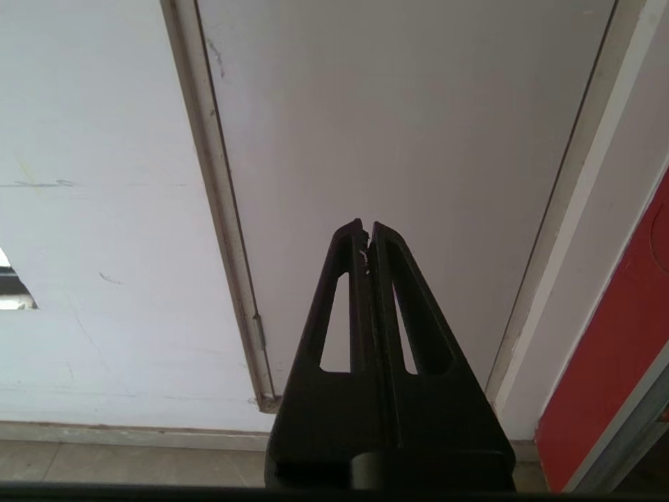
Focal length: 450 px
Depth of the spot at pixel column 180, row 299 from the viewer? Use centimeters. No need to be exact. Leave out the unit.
83
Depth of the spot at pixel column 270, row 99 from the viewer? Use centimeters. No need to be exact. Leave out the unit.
62
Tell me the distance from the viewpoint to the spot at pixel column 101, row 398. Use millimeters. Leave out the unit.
1064
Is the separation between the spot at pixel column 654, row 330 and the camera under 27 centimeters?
No.
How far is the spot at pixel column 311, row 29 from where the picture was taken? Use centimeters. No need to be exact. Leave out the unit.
57
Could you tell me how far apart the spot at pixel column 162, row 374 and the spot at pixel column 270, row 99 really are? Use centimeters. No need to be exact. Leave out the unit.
67
